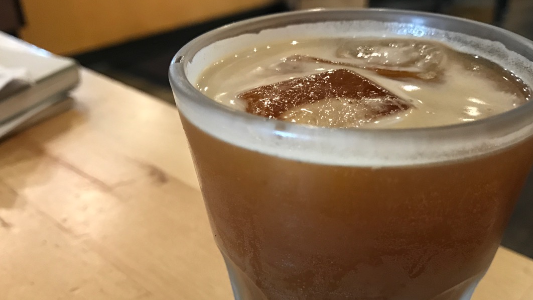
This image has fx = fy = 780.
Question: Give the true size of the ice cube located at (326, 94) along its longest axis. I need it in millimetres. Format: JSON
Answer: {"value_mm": 44}

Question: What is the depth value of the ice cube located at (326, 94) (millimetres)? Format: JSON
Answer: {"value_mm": 201}

